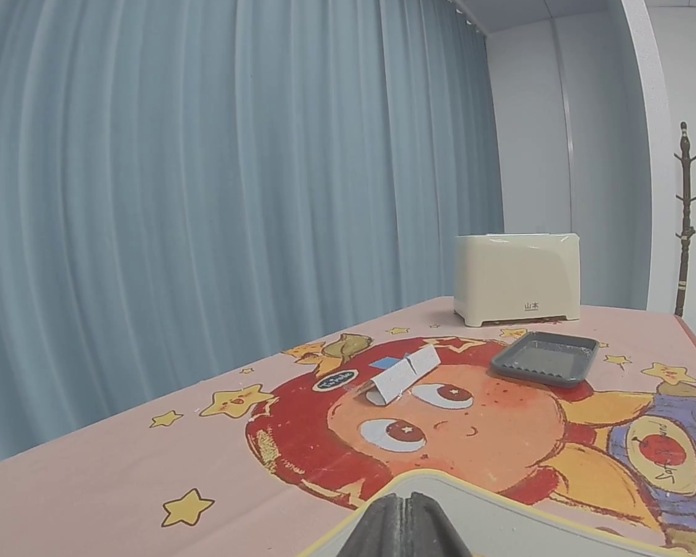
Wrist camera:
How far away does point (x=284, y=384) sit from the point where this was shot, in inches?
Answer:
Around 14.5 inches.
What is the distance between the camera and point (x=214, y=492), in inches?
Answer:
It's 7.3 inches away.
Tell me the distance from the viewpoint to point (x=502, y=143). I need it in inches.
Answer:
About 98.9 inches from the camera.
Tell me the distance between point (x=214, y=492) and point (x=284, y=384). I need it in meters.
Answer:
Roughly 0.186 meters.
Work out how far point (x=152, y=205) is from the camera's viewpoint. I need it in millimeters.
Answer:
Somewhere near 818 millimeters.
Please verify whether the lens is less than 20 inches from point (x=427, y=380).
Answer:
yes
